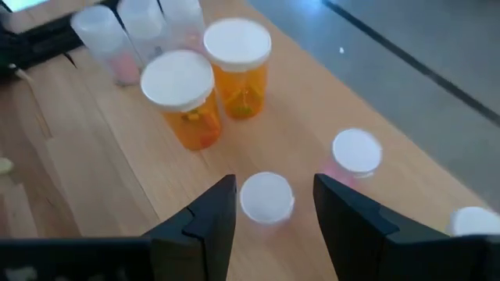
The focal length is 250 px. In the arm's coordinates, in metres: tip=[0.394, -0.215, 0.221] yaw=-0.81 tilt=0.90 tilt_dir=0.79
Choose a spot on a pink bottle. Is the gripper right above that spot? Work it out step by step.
Pink bottle: pixel (266, 197)
Going straight down, the gripper lands at: (277, 198)
Gap right in the picture ≈ -0.006 m
Gap up in the picture ≈ 0.001 m
Picture right, in the arm's axes = (cos(yaw), sin(yaw)) = (cos(-0.81), sin(-0.81)) = (0.689, -0.724)
Picture up, in the arm's axes = (-sin(yaw), cos(yaw)) = (0.724, 0.689)
Move = gap right * picture right + gap up * picture up = -0.006 * (0.689, -0.724) + 0.001 * (0.724, 0.689) = (-0.003, 0.005) m
Target = tip + move = (0.394, -0.215) + (-0.003, 0.005) = (0.391, -0.210) m
Length of the move = sqrt((-0.003)^2 + 0.005^2) = 0.006 m
Lined up (within 0.02 m)? 0.006 < 0.02, so yes
